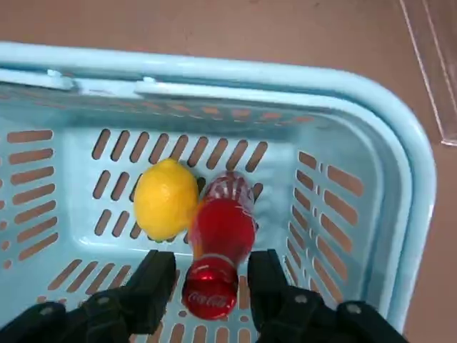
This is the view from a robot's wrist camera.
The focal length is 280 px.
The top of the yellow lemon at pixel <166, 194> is 6.2 centimeters above the table.
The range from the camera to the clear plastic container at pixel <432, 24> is 27.2 centimeters.
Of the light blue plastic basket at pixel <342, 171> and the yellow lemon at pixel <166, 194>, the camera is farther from the yellow lemon.
